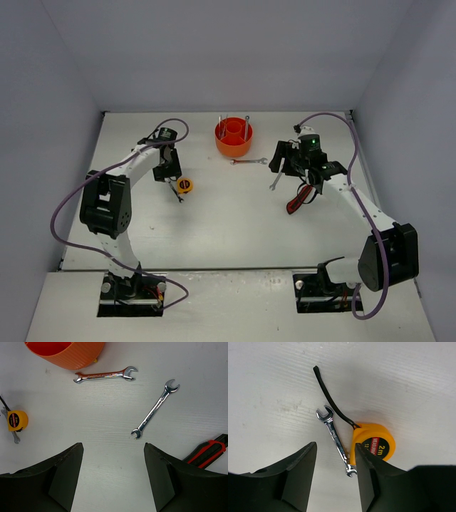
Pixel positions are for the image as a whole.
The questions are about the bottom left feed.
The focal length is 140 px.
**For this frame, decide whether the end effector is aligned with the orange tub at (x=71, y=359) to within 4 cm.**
no

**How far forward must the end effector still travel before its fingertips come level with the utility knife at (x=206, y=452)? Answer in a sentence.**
Along where the gripper points, the separation between its tips and the utility knife at (x=206, y=452) is 1.5 in.

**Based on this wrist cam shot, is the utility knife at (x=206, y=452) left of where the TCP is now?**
no

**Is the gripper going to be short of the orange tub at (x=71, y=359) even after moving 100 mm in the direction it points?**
yes

